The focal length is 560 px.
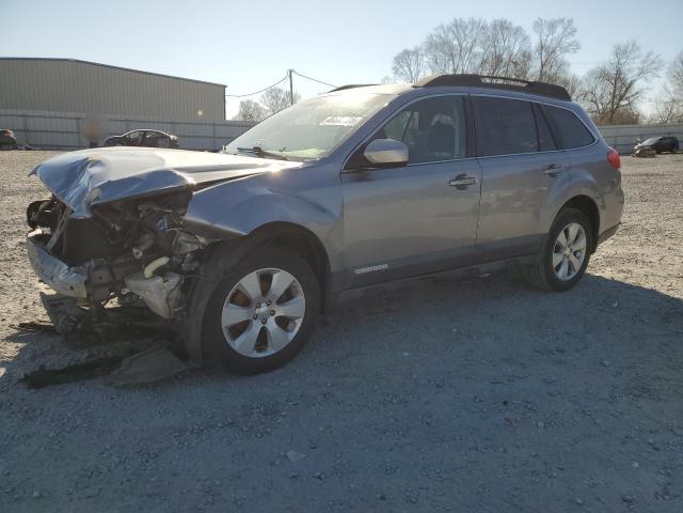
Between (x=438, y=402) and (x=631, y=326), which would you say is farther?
(x=631, y=326)

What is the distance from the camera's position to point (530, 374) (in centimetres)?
369

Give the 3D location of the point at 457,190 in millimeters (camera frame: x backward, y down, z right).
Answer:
(-4344, -511, 901)

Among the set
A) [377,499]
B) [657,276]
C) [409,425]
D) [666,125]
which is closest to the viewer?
[377,499]

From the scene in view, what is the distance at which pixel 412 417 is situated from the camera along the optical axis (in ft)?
10.2

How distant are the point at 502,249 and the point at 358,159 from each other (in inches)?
68.4

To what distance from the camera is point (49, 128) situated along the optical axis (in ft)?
116

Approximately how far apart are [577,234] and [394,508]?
13.0 feet

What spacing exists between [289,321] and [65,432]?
1.43m

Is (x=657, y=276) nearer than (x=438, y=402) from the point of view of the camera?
No

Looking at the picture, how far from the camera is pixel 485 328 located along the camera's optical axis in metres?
4.53

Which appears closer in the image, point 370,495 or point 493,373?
point 370,495

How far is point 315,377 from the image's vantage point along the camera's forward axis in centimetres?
358

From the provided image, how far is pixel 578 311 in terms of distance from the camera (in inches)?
196

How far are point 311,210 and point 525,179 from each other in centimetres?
222

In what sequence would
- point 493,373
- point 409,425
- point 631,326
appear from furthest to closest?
point 631,326 > point 493,373 > point 409,425

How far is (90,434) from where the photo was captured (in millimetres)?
2865

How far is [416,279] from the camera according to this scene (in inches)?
169

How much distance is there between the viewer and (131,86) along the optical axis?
1951 inches

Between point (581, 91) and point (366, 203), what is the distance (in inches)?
3059

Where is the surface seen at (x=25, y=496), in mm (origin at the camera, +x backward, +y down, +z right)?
(-2369, 1017, -1344)

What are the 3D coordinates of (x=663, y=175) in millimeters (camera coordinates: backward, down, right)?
(-20453, -2954, 11795)

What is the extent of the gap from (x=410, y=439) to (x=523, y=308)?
2.54 meters
